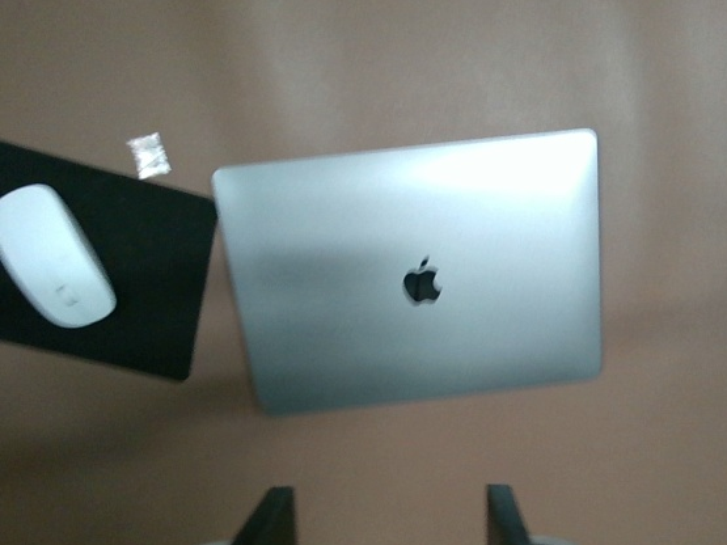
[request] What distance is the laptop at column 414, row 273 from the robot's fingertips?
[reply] 27.3 centimeters
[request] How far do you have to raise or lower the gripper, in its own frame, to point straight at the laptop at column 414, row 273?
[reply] 7.6 centimeters up
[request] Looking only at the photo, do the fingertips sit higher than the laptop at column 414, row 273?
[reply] no
